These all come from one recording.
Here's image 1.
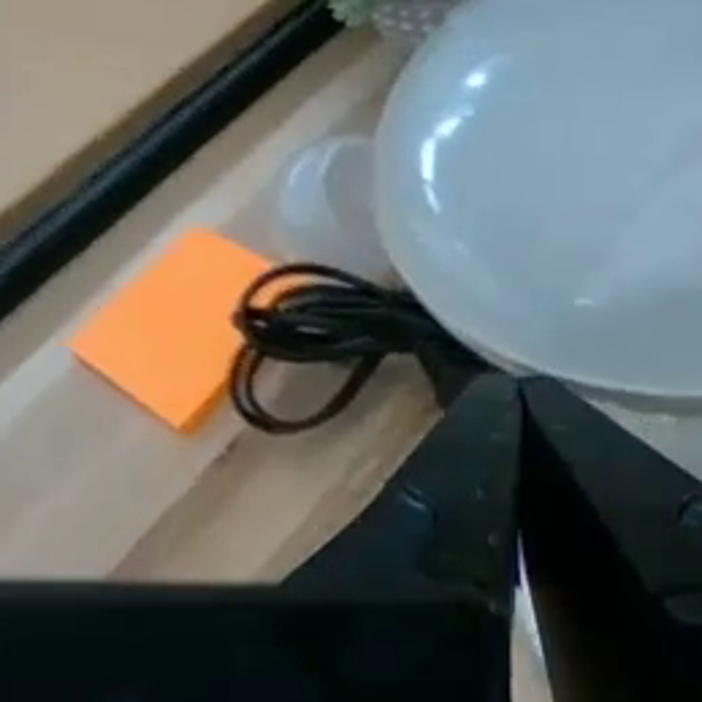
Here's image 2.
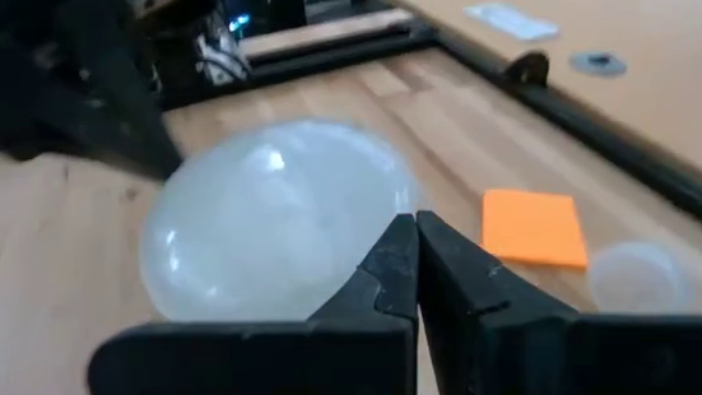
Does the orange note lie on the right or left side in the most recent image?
right
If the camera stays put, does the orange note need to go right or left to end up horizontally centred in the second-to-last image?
right
